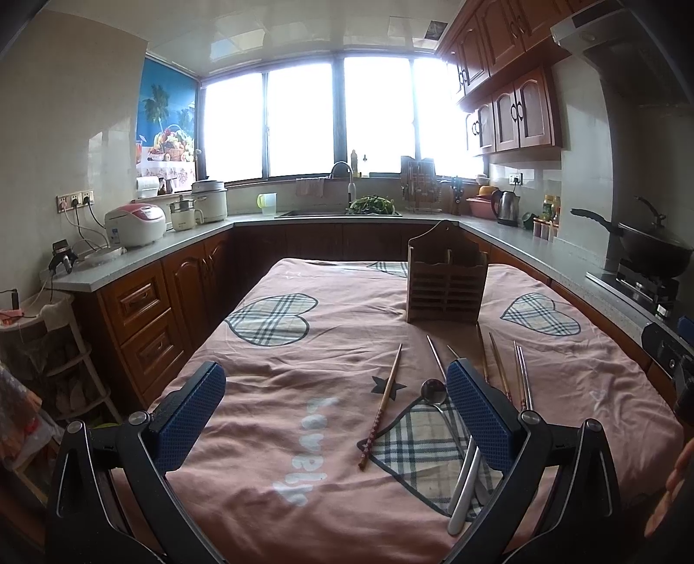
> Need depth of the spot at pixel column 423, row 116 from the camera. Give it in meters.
Approximately 1.964 meters.
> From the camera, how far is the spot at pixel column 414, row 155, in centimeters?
Approximately 207.5 centimeters.
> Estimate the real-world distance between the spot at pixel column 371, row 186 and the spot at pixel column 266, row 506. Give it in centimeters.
Approximately 209.9 centimeters.
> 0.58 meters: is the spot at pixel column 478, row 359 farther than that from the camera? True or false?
False.
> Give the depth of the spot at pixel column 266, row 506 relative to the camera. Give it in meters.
Approximately 0.167 meters.
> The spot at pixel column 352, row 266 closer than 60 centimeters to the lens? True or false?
False.
